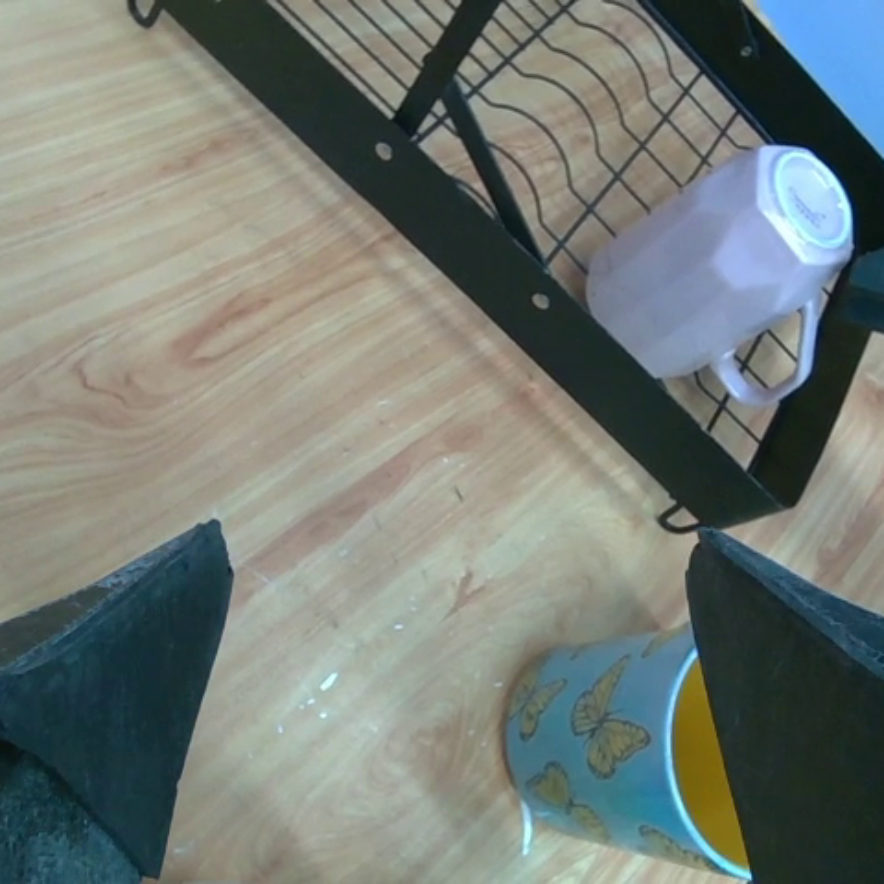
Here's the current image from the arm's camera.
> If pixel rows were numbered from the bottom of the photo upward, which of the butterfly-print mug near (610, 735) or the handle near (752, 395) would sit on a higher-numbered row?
the handle
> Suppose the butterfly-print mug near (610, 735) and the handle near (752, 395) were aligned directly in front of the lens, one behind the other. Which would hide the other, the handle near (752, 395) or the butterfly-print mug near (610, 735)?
the butterfly-print mug
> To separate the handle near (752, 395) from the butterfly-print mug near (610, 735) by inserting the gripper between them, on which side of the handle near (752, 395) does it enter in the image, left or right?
left
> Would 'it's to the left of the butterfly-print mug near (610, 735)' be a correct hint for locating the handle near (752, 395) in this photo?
no
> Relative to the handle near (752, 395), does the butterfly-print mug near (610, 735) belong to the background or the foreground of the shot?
the foreground
